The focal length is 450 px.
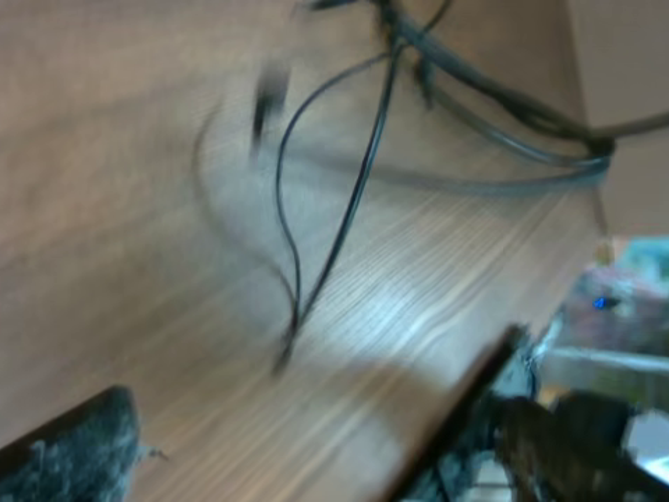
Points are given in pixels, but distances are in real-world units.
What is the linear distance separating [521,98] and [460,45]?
0.498 ft

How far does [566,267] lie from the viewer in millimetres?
722

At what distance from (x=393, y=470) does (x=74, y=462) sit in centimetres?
42.0

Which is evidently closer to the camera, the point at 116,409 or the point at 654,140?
the point at 116,409

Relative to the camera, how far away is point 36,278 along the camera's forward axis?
0.791ft

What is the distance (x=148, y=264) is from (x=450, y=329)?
0.34 metres

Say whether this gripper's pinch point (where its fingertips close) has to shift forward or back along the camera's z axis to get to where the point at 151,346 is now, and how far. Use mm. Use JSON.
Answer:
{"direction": "forward", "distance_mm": 188}

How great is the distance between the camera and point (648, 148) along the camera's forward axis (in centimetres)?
73.4

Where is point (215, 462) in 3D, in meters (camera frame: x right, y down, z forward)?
(-0.083, 0.148, 0.312)

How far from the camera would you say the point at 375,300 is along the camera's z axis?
0.42 m

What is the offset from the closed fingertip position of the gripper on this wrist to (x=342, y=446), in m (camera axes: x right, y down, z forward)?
(0.009, 0.137, 0.300)

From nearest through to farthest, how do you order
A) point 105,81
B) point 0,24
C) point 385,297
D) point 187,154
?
1. point 0,24
2. point 105,81
3. point 187,154
4. point 385,297

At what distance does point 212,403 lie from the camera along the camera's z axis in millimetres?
311

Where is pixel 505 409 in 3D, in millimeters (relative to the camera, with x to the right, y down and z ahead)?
(193, 179, 512)

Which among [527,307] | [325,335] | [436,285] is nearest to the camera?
[325,335]

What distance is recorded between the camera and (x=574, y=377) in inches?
104.77

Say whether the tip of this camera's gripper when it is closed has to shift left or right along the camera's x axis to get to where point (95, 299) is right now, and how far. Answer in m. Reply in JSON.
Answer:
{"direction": "left", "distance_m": 0.137}

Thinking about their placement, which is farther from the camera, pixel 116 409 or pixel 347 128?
pixel 347 128

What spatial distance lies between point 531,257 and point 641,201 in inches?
11.79

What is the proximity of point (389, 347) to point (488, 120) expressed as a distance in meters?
0.31

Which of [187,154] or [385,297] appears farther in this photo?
[385,297]

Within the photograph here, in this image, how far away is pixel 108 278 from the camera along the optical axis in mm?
266

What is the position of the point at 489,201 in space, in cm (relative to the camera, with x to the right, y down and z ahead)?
(19.1, -6.1, 56.0)

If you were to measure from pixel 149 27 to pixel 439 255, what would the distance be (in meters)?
0.34

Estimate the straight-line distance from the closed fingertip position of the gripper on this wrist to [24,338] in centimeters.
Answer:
21.7

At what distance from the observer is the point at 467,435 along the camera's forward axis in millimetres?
479

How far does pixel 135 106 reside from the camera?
0.28 meters
